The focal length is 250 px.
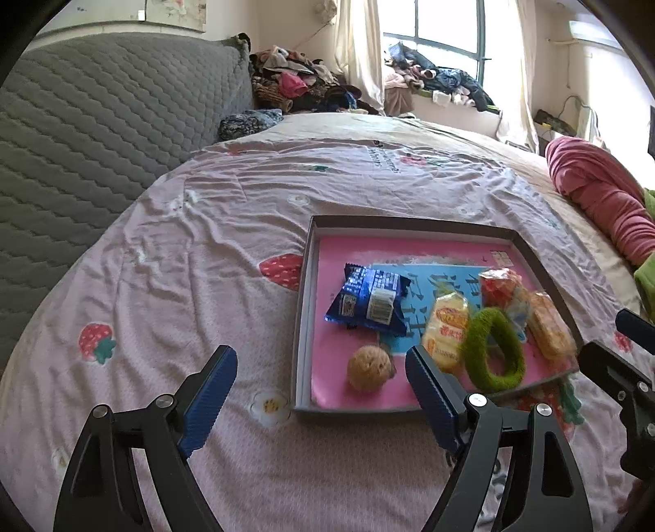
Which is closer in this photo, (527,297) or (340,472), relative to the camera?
(340,472)

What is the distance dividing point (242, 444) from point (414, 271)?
24.4 cm

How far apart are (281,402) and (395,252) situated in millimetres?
212

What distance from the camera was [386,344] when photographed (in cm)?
21.2

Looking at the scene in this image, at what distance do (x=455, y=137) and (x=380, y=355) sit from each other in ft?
3.891

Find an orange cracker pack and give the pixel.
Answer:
[550, 327]

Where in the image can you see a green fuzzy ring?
(493,349)

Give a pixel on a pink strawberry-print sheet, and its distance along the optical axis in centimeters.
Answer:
[184, 253], 30.2 centimeters

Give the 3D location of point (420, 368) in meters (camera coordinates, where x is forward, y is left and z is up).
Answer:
(0.098, -0.041, -0.038)

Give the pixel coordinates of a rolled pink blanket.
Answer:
(598, 196)

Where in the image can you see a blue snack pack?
(369, 298)

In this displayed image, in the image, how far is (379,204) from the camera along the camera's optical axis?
0.372 metres

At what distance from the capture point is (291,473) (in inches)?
5.41

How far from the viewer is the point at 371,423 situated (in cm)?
16.2

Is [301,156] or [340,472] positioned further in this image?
[301,156]

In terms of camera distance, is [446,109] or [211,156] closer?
[211,156]

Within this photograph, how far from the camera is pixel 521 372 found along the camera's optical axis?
0.160 meters

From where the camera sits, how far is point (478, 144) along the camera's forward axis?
2.962 ft

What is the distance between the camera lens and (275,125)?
1.005 m

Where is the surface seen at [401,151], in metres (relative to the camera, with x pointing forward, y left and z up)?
(0.598, -0.211, 0.351)

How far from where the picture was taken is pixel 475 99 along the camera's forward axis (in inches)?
69.43

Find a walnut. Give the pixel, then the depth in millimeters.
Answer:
(370, 368), 171 millimeters

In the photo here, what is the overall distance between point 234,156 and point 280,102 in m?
1.004
